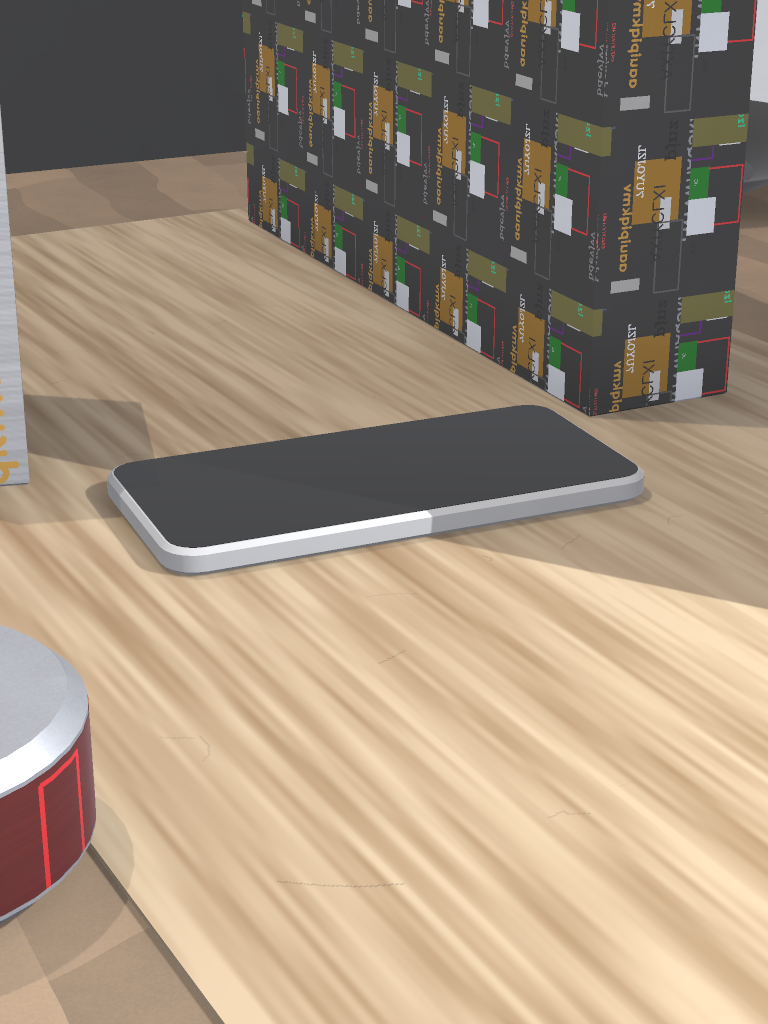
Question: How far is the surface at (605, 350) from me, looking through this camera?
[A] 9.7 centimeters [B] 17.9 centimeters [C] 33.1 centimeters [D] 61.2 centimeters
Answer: [D] 61.2 centimeters

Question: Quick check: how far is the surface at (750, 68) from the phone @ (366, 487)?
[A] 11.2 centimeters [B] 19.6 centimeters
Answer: [B] 19.6 centimeters

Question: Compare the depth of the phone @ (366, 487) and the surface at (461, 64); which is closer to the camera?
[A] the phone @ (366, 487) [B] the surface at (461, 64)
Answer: [A] the phone @ (366, 487)

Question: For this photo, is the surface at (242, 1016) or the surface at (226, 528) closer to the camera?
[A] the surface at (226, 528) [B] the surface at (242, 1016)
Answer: [B] the surface at (242, 1016)

